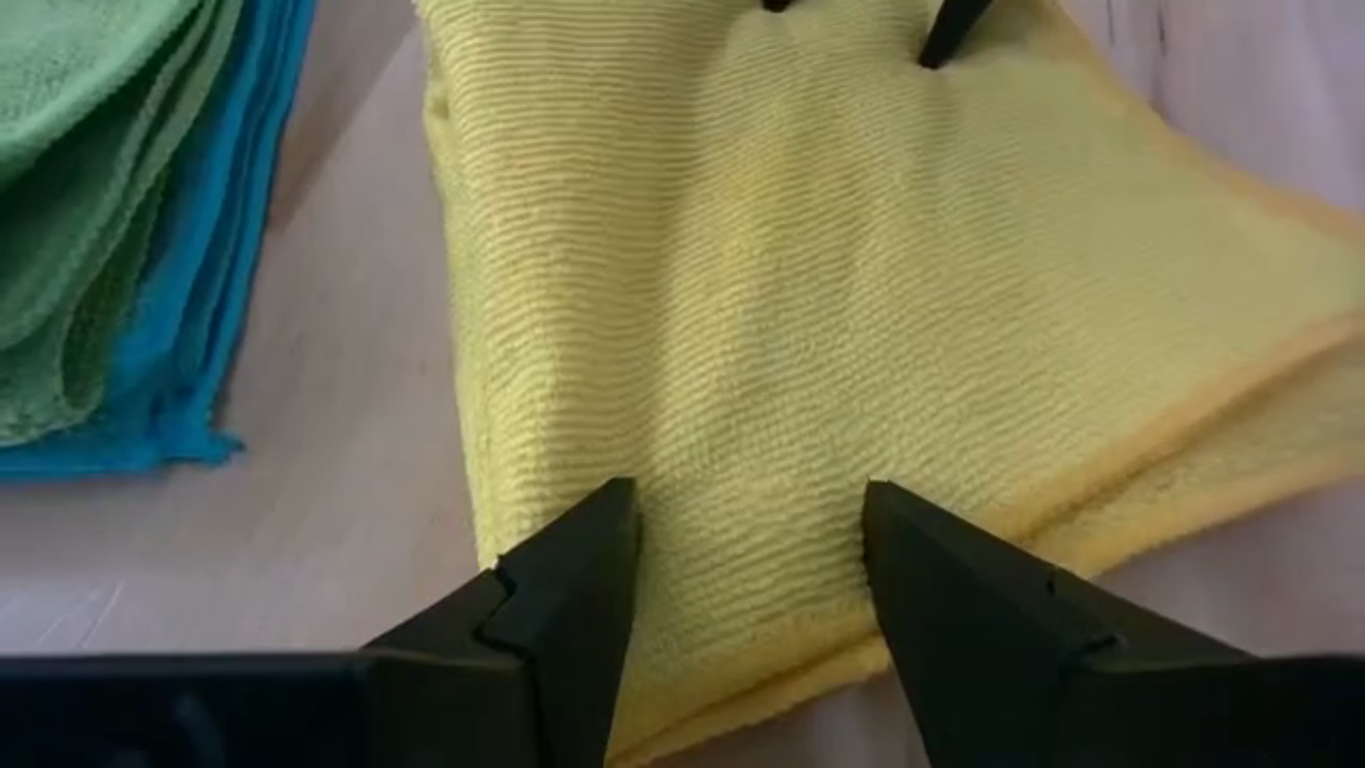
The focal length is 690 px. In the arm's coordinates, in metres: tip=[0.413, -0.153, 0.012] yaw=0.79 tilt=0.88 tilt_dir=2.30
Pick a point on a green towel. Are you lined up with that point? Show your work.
Green towel: pixel (77, 205)
Where the gripper would land if lowered vertically: (752, 510)
Gap right in the picture ≈ -0.105 m
Gap up in the picture ≈ 0.037 m
Picture right, in the arm's axes = (cos(yaw), sin(yaw)) = (cos(0.79), sin(0.79)) = (0.704, 0.710)
Picture up, in the arm's axes = (-sin(yaw), cos(yaw)) = (-0.710, 0.704)
Move = gap right × picture right + gap up × picture up = -0.105 × (0.704, 0.710) + 0.037 × (-0.710, 0.704) = (-0.100, -0.049) m
New position = tip + move = (0.413, -0.153) + (-0.100, -0.049) = (0.313, -0.202) m
Distance to move = √((-0.100)² + (-0.049)²) = 0.111 m
Lined up (within 0.02 m)? 0.111 ≥ 0.02, so no
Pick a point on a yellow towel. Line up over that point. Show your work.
Yellow towel: pixel (837, 267)
Where the gripper would land if lowered vertically: (752, 510)
Gap right in the picture ≈ 0.017 m
Gap up in the picture ≈ 0.045 m
Picture right, in the arm's axes = (cos(yaw), sin(yaw)) = (cos(0.79), sin(0.79)) = (0.704, 0.710)
Picture up, in the arm's axes = (-sin(yaw), cos(yaw)) = (-0.710, 0.704)
Move = gap right × picture right + gap up × picture up = 0.017 × (0.704, 0.710) + 0.045 × (-0.710, 0.704) = (-0.020, 0.044) m
New position = tip + move = (0.413, -0.153) + (-0.020, 0.044) = (0.393, -0.109) m
Distance to move = √((-0.020)² + 0.044²) = 0.048 m
Lined up already (within 0.02 m)? 0.048 ≥ 0.02, so no
